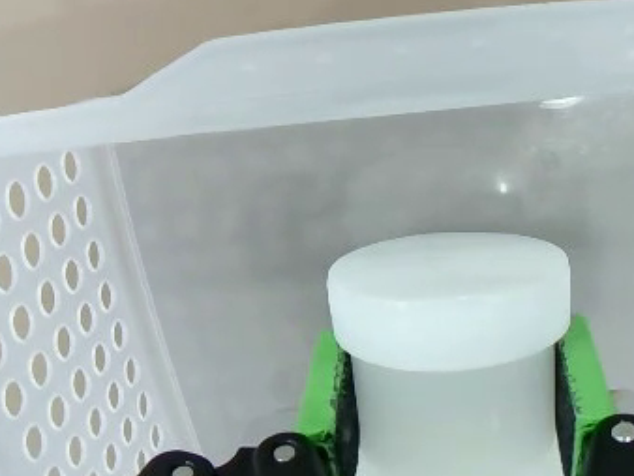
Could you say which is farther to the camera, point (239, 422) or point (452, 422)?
point (239, 422)

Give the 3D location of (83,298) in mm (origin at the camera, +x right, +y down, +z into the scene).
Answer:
(-59, 16, 165)

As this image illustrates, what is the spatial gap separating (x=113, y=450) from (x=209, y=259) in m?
0.058

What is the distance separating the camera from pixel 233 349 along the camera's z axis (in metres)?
0.190

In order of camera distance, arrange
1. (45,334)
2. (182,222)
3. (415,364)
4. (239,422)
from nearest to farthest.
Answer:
(415,364) < (45,334) < (182,222) < (239,422)

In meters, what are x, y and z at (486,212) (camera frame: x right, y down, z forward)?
(0.042, -0.006, 0.164)

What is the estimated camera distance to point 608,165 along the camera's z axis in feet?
0.507

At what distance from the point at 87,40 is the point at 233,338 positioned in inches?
3.48

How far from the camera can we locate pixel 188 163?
16.8 centimetres

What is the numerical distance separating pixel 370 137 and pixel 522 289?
0.055 metres

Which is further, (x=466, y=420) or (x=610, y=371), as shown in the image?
(x=610, y=371)

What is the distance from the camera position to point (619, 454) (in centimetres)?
9.8

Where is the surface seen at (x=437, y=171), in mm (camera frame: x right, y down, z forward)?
(29, -16, 161)

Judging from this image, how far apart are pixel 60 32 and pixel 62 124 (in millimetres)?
82

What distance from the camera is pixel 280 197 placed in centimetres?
16.9

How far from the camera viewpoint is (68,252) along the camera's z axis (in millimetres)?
159

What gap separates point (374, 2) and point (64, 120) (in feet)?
0.271

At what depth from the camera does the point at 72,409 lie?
0.509 ft

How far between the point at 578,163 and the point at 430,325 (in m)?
0.062

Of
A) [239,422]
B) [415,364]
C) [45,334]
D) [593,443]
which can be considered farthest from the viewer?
[239,422]

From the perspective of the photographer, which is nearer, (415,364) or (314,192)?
(415,364)

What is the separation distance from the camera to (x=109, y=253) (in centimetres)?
17.7

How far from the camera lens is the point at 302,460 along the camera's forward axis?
4.28 inches
